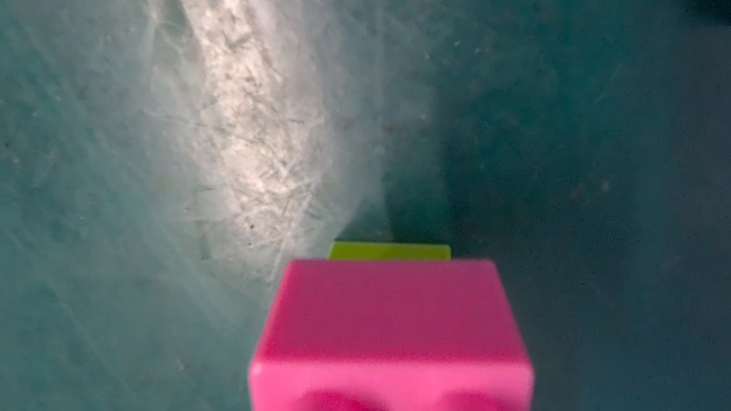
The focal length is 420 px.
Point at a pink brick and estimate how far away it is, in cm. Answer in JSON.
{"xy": [390, 366], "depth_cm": 6.0}
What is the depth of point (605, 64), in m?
0.092
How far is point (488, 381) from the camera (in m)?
0.061
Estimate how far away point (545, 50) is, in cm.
9.2
